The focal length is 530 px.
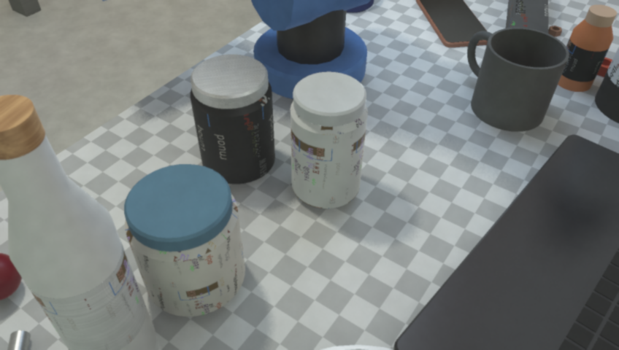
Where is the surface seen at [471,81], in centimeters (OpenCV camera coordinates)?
(20.8, -12.0, 68.1)

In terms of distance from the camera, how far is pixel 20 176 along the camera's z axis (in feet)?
0.88

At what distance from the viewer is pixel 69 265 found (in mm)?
301

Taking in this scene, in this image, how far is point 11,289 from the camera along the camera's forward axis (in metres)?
0.43

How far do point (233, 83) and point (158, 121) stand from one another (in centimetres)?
17.6

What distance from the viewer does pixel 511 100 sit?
0.58m

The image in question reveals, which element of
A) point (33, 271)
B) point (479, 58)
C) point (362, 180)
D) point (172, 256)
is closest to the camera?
point (33, 271)

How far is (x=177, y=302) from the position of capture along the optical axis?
417 mm

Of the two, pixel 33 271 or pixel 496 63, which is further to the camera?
pixel 496 63

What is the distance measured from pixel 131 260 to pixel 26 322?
0.307ft

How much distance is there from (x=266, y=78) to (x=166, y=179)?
0.14 meters

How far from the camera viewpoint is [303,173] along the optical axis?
0.49m

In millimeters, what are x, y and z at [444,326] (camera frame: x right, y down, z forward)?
(106, 120, 420)

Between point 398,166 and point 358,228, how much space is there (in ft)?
0.32

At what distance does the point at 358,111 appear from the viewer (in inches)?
17.68

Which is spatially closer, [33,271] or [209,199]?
[33,271]

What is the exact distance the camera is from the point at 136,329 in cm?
37.9

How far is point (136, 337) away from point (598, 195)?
442 millimetres

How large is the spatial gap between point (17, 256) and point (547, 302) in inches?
15.34

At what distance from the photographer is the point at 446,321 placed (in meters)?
0.42

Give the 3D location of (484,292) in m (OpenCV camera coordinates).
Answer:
(0.146, 0.098, 0.443)

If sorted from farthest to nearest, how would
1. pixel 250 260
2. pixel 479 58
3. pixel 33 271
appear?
pixel 479 58 > pixel 250 260 > pixel 33 271
